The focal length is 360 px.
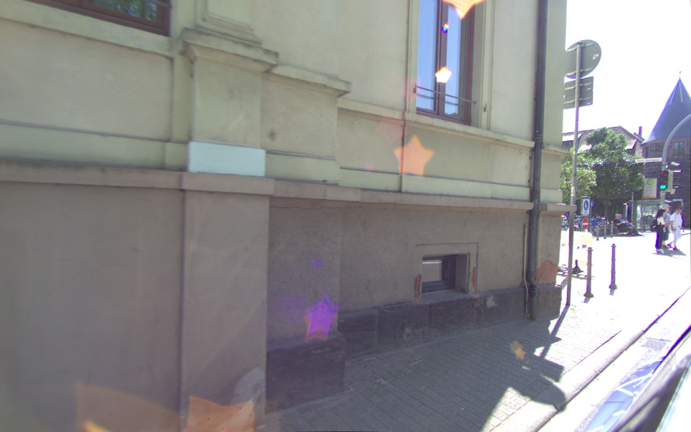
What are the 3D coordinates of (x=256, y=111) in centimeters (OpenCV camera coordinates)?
(-59, -68, 250)

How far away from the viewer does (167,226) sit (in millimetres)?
2062

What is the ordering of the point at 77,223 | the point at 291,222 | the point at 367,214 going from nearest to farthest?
the point at 77,223 < the point at 291,222 < the point at 367,214

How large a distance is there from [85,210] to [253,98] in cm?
115

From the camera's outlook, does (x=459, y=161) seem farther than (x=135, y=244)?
Yes

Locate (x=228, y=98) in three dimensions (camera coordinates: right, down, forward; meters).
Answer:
(-0.71, -0.69, 2.26)

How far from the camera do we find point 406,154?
3.78 metres

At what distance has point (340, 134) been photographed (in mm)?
3405

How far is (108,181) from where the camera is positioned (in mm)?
1884

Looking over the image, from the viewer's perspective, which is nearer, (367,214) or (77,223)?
(77,223)

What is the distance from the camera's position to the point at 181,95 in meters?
2.23

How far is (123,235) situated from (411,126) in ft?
9.29

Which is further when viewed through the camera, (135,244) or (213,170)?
(213,170)

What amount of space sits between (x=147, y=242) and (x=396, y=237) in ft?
7.76

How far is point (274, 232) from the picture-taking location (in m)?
2.54

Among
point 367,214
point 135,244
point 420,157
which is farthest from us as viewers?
point 420,157

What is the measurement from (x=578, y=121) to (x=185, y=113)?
5.96m

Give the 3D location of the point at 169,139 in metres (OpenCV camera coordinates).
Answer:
(-1.06, -0.43, 2.20)

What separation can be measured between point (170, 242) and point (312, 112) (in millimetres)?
1370

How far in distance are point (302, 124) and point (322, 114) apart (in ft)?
0.60

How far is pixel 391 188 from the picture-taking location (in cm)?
366

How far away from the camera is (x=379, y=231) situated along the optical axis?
3.56 m

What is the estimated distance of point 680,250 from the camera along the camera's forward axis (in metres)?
13.8
